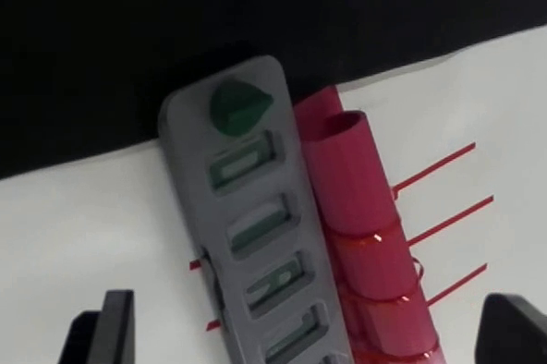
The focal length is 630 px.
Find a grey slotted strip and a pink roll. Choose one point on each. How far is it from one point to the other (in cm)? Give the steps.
Grey slotted strip: at (277, 254), depth ≈ 22.8 cm
Pink roll: at (378, 274), depth ≈ 24.1 cm
Gap across the image ≈ 4.1 cm
Depth gap = 24.1 − 22.8 = 1.3 cm
Straight-line distance = √(gap across the image² + depth gap²) = √(4.1² + 1.3²) = 4.3 cm
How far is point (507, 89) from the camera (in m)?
0.313
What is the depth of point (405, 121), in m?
0.276
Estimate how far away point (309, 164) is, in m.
0.230
